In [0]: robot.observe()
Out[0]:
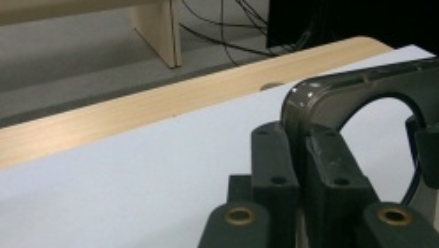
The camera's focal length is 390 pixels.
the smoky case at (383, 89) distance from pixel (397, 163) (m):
0.283
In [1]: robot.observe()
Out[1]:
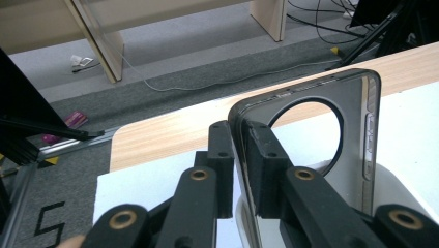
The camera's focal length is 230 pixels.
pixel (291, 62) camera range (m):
1.459
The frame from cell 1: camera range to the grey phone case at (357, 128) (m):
0.113
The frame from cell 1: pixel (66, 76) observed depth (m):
1.705
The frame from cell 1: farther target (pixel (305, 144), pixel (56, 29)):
pixel (56, 29)
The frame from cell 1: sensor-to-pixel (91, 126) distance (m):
1.306
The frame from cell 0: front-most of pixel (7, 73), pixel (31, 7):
pixel (31, 7)
